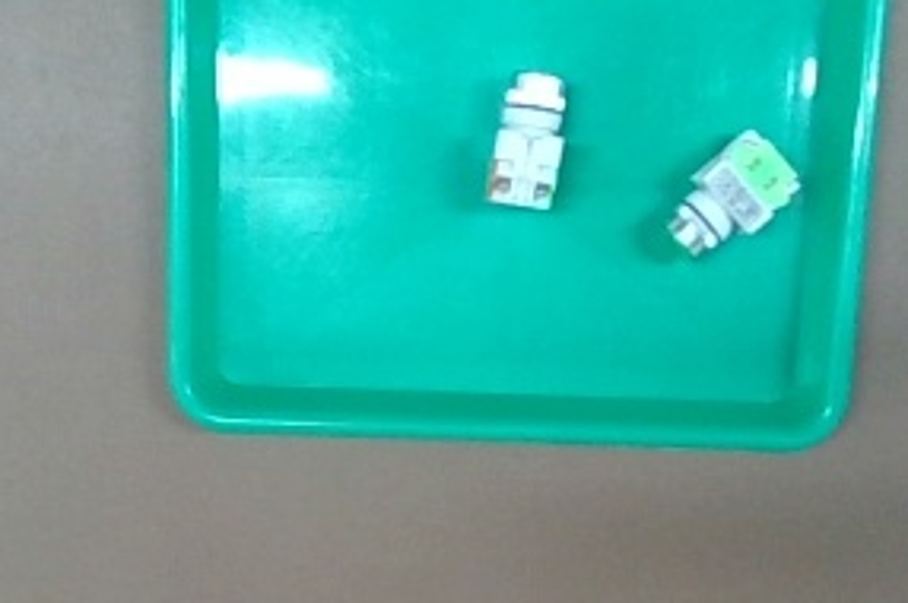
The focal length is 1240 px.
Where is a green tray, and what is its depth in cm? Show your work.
Location: (353, 296)
Edge pixels: (170, 166), (868, 183)
Size in the image = √((868 - 170)² + (183 - 166)²) = 698 px
Physical size ≈ 33.6 cm
Depth = focal length · physical size / size in the image = 1240 · 33.6 / 698 = 59.7 cm
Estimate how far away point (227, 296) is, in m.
0.631
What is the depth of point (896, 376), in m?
0.630
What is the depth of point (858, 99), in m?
0.579
